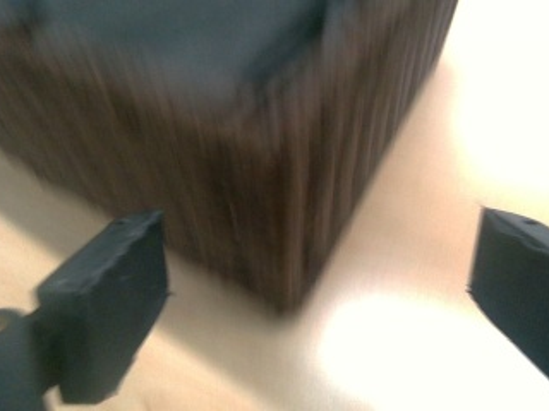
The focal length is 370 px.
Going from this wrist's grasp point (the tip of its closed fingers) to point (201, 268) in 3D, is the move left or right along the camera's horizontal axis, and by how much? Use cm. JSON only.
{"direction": "left", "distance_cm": 5.0}

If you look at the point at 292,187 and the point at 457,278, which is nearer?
the point at 292,187

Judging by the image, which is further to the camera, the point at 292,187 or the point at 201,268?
the point at 201,268

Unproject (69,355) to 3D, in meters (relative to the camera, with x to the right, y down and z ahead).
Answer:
(-0.034, 0.025, 0.062)

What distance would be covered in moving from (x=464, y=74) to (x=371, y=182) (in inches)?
4.90

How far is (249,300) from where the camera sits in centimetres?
19.2

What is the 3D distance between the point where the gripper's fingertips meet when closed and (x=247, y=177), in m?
0.027

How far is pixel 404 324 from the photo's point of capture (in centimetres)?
17.8

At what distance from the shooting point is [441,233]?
20.1cm

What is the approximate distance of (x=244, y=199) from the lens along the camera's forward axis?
5.06 inches

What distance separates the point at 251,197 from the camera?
12.6cm

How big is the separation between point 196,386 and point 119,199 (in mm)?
97

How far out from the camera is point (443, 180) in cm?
22.0

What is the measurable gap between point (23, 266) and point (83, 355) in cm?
18.7

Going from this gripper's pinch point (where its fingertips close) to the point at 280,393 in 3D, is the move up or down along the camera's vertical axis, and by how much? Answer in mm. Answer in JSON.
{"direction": "down", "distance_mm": 78}

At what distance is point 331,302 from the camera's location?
187 mm

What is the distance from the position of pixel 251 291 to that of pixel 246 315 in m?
0.014

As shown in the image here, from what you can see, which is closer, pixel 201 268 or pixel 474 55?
pixel 201 268

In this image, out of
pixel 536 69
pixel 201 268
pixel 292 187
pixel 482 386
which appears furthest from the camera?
pixel 536 69

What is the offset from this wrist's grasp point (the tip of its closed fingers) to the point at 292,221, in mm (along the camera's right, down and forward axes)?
(-6, -1, 21)

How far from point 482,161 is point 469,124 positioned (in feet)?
0.106

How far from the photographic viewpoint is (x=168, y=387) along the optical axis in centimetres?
17.3

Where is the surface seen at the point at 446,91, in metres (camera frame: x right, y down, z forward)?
(0.123, -0.081, 0.261)

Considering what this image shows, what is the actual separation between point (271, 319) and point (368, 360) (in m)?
0.049

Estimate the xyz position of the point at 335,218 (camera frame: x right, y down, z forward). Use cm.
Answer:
(3.0, 0.6, 18.0)

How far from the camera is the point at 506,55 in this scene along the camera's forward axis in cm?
27.6

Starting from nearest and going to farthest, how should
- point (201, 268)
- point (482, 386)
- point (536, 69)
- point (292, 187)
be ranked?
1. point (292, 187)
2. point (482, 386)
3. point (201, 268)
4. point (536, 69)
